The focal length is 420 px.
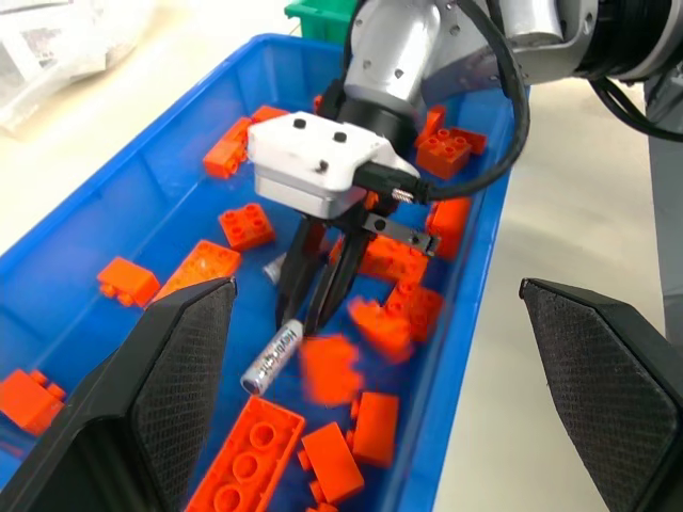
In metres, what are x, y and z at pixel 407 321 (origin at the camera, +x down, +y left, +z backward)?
(0.034, -0.037, -0.230)

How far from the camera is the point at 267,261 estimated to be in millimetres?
277

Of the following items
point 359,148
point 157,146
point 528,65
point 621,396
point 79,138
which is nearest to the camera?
point 621,396

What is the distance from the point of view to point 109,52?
0.447m

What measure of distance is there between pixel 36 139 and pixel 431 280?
1.262 ft

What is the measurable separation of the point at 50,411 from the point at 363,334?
0.163 m

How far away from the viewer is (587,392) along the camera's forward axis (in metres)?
0.076

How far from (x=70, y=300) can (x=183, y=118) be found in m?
0.143

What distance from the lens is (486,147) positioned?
1.066 ft

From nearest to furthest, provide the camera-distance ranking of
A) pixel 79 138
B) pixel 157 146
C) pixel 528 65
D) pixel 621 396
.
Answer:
pixel 621 396 → pixel 528 65 → pixel 157 146 → pixel 79 138

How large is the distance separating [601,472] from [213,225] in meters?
0.271

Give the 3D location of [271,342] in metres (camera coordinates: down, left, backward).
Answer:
(0.045, 0.036, -0.223)

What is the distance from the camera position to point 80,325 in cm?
25.0

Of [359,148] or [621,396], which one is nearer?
[621,396]

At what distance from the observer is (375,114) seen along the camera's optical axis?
211 millimetres

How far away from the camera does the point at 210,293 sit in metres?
0.087

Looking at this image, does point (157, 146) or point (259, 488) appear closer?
point (259, 488)

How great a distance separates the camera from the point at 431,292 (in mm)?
242

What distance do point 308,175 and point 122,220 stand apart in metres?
0.159

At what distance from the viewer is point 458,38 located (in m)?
0.199

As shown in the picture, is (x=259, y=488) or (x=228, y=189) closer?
(x=259, y=488)

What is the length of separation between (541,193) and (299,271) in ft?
0.650

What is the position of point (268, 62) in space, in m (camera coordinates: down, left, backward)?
(-0.175, 0.063, -0.370)
